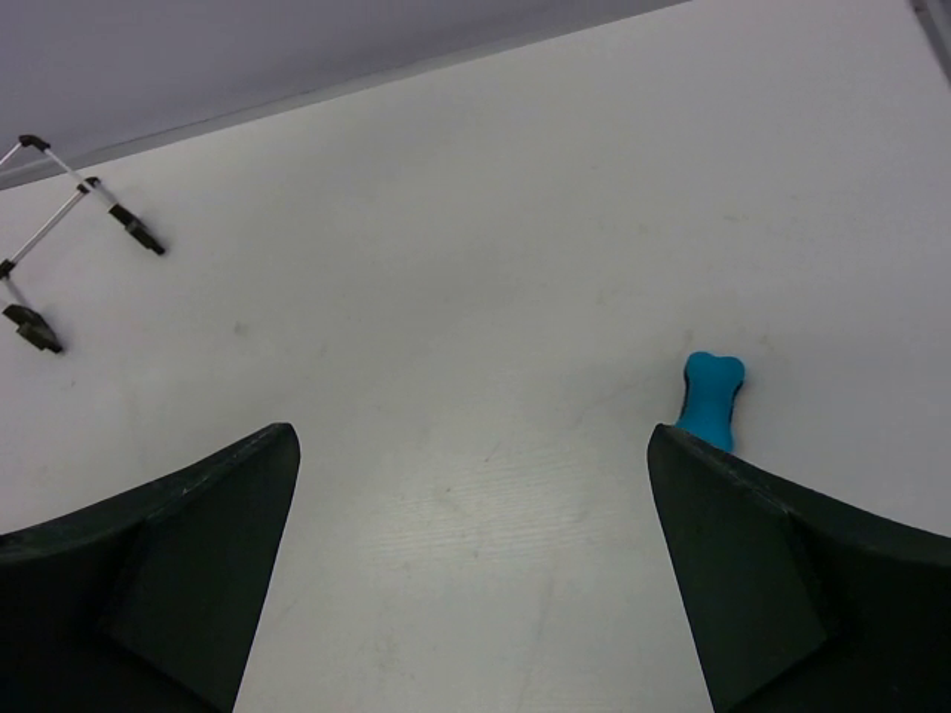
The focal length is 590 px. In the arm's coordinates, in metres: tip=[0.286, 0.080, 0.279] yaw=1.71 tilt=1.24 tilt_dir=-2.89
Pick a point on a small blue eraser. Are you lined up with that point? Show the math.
Small blue eraser: pixel (712, 398)
Going straight down, the gripper lands at: (586, 519)
Gap right in the image ≈ 0.088 m
Gap up in the image ≈ 0.074 m
Image right, in the arm's axes = (cos(yaw), sin(yaw)) = (cos(1.71), sin(1.71)) = (-0.139, 0.990)
Image up, in the arm's axes = (-sin(yaw), cos(yaw)) = (-0.990, -0.139)
Move = gap right * image right + gap up * image up = 0.088 * (-0.139, 0.990) + 0.074 * (-0.990, -0.139) = (-0.085, 0.077) m
Target = tip + move = (0.286, 0.080) + (-0.085, 0.077) = (0.201, 0.157) m
Distance to move = sqrt((-0.085)^2 + 0.077^2) = 0.115 m
Lined up (within 0.02 m)? 0.115 >= 0.02, so no
